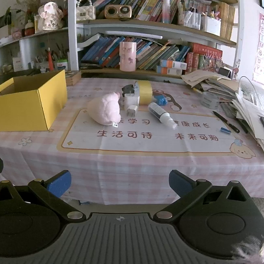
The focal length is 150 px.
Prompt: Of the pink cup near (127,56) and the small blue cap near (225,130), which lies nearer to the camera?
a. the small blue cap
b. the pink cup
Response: a.

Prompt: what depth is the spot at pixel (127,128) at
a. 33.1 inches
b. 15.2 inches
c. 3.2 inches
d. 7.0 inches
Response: b.

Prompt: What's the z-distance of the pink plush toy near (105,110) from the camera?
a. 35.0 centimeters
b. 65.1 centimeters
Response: a.

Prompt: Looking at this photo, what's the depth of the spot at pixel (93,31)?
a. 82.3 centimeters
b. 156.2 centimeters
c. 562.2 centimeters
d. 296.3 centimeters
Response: a.

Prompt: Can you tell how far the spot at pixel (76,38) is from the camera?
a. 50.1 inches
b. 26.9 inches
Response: b.

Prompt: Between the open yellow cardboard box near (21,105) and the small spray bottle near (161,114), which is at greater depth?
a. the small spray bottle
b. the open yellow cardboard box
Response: a.

